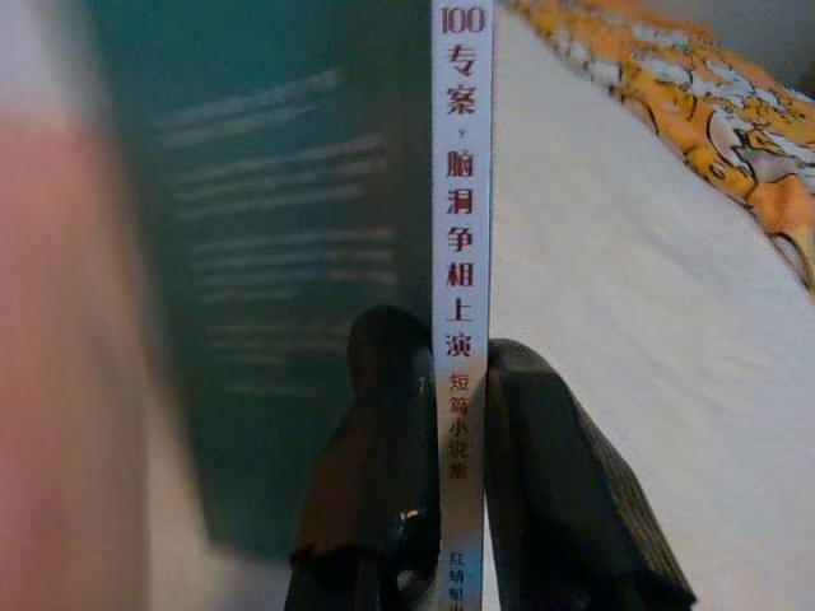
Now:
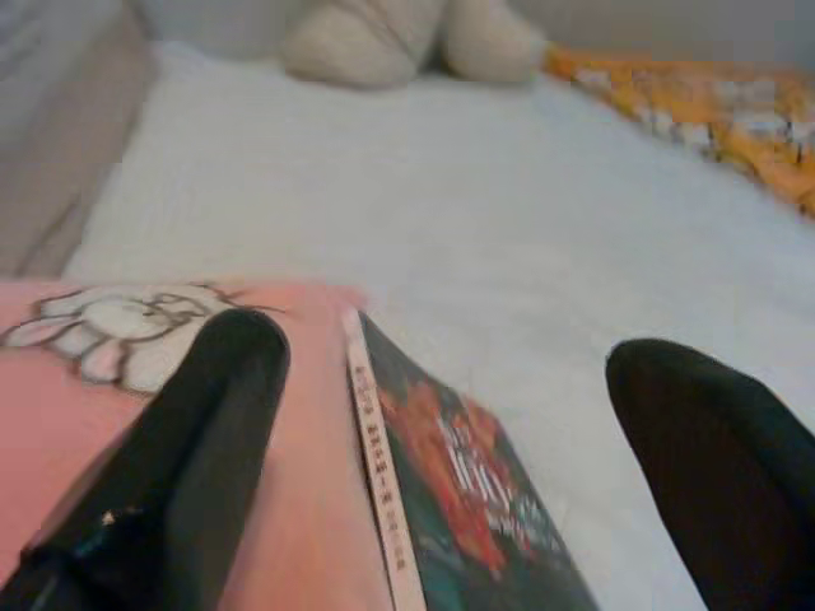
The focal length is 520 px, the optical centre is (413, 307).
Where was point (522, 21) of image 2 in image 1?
out of view
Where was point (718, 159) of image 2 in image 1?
[622, 99]
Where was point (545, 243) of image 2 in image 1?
hidden
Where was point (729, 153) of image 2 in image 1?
[633, 96]
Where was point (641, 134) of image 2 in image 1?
[553, 61]
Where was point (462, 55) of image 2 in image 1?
out of view
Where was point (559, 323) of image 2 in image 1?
hidden
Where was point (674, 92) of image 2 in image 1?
[594, 26]
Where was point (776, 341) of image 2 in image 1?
[638, 282]
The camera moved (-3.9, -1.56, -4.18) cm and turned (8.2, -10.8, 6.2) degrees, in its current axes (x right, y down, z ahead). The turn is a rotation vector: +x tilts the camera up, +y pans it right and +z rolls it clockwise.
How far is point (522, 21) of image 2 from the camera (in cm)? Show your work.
In image 1: out of view, so can't triangulate
Depth ≈ 95.2 cm
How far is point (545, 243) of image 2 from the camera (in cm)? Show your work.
In image 1: hidden, so can't triangulate
Depth ≈ 53.7 cm
